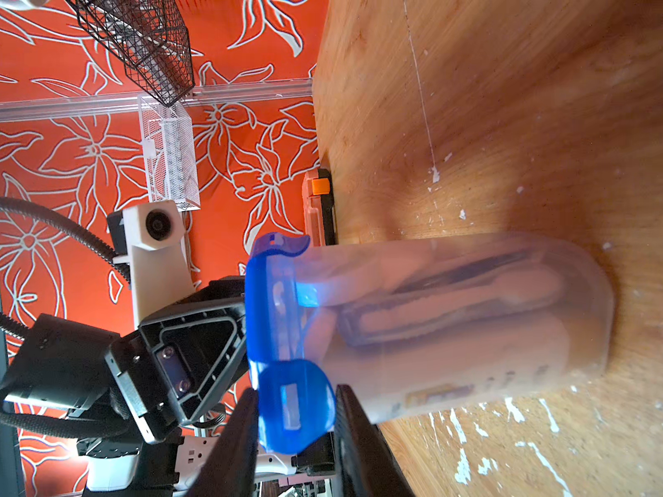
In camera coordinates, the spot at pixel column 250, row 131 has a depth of 0.798 m.
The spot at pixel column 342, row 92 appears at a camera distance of 0.481 m.
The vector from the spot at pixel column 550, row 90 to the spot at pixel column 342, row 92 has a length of 0.395 m.
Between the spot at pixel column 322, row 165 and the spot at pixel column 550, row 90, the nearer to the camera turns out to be the spot at pixel column 550, row 90.
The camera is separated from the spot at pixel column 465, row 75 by 0.193 m.
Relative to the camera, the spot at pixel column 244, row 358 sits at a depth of 0.173 m.
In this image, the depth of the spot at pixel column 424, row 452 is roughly 0.320 m.
